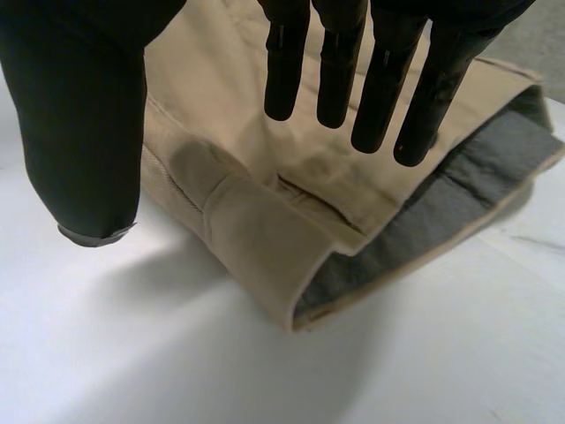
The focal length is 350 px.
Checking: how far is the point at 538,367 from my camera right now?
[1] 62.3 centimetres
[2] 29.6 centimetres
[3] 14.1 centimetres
3
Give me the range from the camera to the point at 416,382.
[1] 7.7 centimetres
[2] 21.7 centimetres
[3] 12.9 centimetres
3
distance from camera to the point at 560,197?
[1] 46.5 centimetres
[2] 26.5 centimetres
2
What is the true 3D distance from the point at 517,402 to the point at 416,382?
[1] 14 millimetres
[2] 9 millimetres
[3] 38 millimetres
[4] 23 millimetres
3
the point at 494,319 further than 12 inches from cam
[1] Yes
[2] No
2
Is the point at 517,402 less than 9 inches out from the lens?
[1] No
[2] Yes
2
